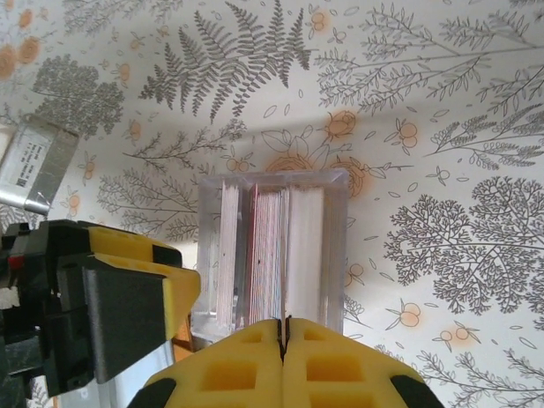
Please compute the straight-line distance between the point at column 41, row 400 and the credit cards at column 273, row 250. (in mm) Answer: Roughly 306 millimetres.
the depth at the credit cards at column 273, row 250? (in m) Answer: Roughly 0.183 metres.
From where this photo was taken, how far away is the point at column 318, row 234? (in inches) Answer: Roughly 7.1 inches.
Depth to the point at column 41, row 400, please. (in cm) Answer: Roughly 32.4 centimetres.
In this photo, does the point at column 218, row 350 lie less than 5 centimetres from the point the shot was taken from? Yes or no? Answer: No.
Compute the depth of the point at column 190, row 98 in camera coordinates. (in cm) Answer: Roughly 28.9 centimetres.
